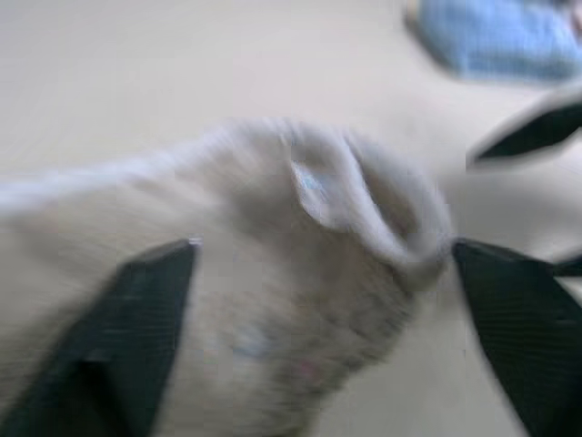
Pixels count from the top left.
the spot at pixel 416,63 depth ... 34.3cm.
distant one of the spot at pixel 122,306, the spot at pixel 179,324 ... The spot at pixel 179,324.
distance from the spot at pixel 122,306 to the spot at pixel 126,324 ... 0.3cm.
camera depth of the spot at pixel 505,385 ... 7.7cm.
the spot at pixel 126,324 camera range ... 6.3cm.
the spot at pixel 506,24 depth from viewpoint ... 36.7cm.
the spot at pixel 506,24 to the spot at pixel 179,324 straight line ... 44.0cm.
